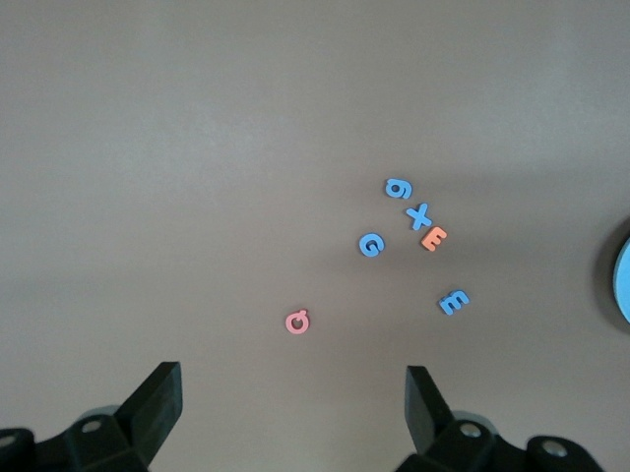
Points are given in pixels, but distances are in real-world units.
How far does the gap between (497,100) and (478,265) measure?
0.733 ft

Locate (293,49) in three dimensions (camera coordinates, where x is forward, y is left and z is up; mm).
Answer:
(488, 31, 245)

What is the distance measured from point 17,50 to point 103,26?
0.12 meters

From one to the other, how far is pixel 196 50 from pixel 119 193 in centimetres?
21.8

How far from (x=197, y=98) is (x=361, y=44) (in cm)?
22.5

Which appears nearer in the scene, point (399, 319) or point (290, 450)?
point (399, 319)

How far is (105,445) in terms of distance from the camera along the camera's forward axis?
0.10m

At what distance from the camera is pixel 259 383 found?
1.897 feet

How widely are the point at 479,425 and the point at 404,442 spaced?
559 millimetres

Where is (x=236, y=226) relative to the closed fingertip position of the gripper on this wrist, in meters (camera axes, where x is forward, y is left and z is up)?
(0.369, 0.103, 0.081)

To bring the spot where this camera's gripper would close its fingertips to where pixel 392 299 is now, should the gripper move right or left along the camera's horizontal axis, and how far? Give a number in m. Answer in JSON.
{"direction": "right", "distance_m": 0.117}

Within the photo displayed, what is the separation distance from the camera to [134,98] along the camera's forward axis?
50.2 cm

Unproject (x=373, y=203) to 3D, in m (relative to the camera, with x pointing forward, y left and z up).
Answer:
(0.524, -0.076, 0.051)

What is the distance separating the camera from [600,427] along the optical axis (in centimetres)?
58.4

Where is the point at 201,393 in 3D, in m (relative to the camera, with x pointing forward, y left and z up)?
(0.584, 0.180, -0.237)

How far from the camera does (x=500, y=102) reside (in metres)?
0.50

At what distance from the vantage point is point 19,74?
498 mm

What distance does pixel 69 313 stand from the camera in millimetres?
561

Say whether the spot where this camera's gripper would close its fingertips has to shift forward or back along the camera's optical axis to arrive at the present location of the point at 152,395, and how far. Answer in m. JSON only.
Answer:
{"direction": "back", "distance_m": 0.039}

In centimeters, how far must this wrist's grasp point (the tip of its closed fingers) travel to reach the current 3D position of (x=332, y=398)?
45.6

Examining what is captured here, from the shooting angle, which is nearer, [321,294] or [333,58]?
[333,58]

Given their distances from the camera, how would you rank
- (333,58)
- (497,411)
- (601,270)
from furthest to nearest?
1. (497,411)
2. (601,270)
3. (333,58)

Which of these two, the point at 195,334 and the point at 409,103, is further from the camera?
the point at 195,334

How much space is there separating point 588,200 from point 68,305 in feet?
2.48

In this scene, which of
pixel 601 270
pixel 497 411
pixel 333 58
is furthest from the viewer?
pixel 497 411

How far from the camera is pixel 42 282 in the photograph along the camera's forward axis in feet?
1.81

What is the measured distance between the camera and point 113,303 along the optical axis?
55.7cm
